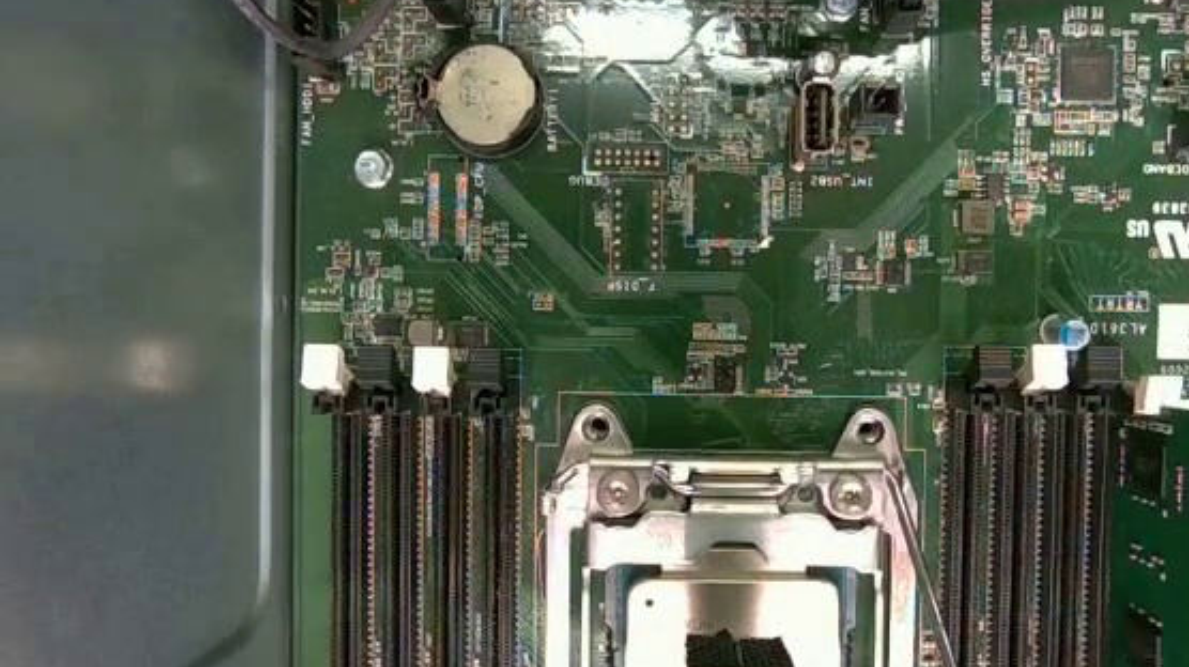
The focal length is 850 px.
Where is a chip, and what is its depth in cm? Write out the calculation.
Position in the image: (1085, 63)
Edge pixels: (1059, 73), (1115, 73)
Size in the image = 1115 − 1059 = 56 px
Real size ≈ 1.2 cm
Distance = focal length × real size / size in the image = 850 × 1.2 / 56 = 18.2 cm
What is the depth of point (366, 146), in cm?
17.3
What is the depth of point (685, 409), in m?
0.17
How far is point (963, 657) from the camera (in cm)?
17.3
